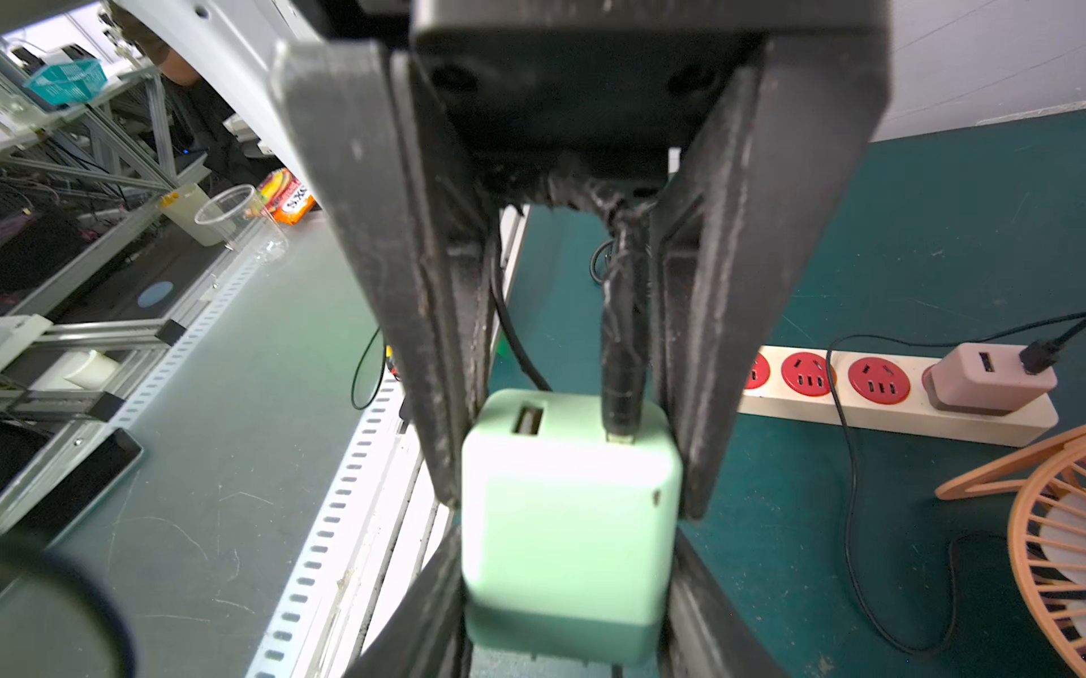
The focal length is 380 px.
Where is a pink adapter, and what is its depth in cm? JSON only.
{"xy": [993, 378], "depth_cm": 23.1}
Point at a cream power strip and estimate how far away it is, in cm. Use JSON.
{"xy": [870, 405], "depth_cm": 27.9}
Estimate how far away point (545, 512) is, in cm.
7.1
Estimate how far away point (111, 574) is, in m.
0.353
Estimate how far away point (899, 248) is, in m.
0.399
